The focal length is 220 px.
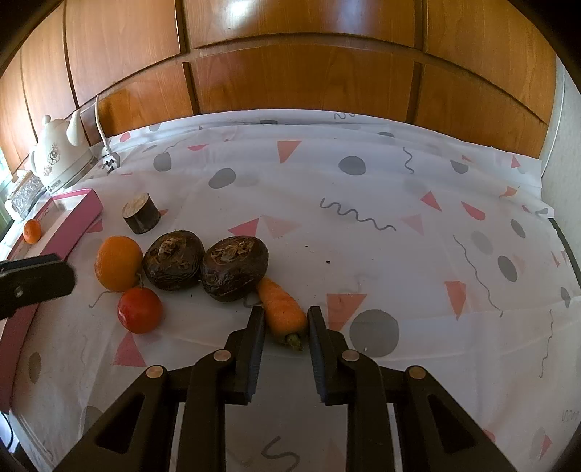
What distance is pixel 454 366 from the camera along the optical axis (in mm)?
91

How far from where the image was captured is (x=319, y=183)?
0.672 ft

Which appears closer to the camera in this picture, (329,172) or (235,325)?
(235,325)

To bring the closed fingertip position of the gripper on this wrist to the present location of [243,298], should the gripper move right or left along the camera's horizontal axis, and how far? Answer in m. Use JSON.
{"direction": "left", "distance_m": 0.027}

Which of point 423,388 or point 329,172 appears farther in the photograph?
point 329,172

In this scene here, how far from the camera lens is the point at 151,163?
243mm

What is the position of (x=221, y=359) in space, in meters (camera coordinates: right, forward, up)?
(-0.024, 0.074, -0.040)

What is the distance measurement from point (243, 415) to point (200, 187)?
0.206 m

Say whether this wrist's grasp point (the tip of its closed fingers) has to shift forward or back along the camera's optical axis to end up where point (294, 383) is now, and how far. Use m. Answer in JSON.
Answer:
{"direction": "back", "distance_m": 0.031}

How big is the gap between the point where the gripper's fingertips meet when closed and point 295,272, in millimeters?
28

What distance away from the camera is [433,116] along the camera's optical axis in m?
0.270

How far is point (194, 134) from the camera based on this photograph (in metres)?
0.311

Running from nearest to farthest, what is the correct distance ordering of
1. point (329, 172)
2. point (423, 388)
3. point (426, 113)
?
point (423, 388) → point (329, 172) → point (426, 113)

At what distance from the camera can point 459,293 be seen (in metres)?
0.122

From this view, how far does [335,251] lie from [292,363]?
81 millimetres

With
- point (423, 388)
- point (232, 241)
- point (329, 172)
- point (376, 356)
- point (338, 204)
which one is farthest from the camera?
point (329, 172)

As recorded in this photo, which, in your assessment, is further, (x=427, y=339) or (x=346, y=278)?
(x=346, y=278)

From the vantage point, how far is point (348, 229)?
167 mm

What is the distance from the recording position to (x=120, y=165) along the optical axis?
0.983ft

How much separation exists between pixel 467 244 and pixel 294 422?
192mm

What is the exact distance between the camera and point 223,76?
284 millimetres

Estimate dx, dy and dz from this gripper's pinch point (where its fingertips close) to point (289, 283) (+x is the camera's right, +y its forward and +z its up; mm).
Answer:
(1, 9, 17)

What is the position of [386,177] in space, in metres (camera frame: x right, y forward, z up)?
(0.105, 0.208, 0.078)

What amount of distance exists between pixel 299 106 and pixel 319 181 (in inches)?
8.09

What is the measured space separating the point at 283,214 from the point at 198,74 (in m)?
0.338

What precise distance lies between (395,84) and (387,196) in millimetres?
240

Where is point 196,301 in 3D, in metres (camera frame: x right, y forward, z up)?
(-0.056, 0.131, -0.031)
